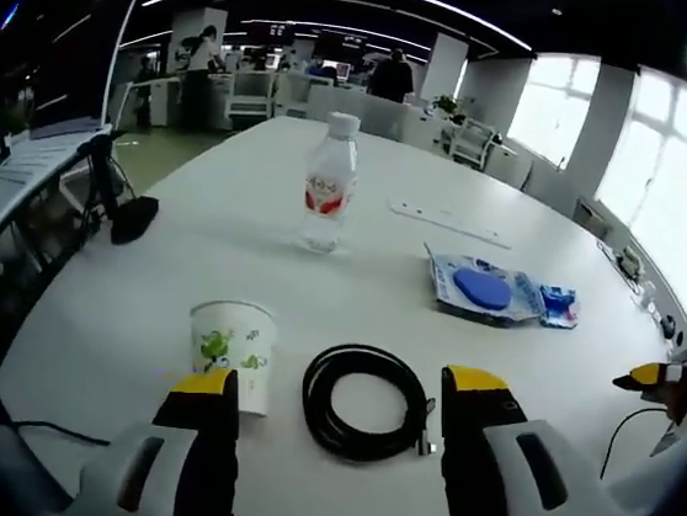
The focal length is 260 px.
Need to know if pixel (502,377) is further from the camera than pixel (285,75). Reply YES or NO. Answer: NO.
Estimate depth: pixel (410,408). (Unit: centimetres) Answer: 19 centimeters.
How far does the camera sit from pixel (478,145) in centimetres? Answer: 277 centimeters.
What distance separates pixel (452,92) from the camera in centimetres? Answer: 459 centimeters.
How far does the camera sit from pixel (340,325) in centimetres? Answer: 26 centimeters.
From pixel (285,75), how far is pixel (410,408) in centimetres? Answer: 314 centimeters.
